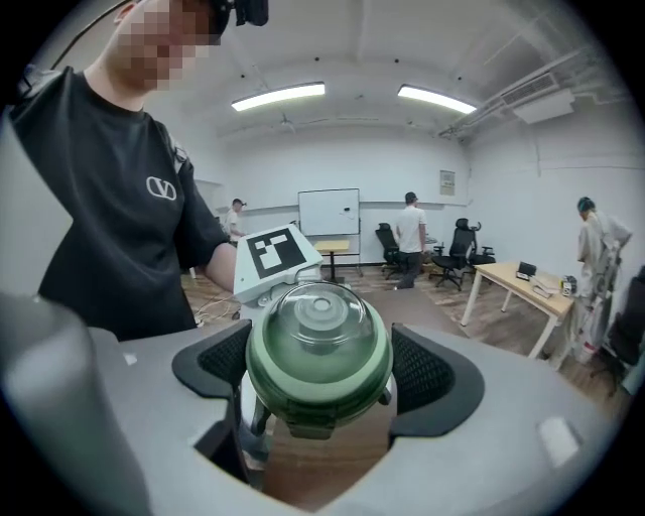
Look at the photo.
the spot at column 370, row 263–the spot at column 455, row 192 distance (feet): 9
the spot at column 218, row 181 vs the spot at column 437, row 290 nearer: spot at column 437, row 290
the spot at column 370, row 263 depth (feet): 11
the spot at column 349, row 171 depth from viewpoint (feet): 10
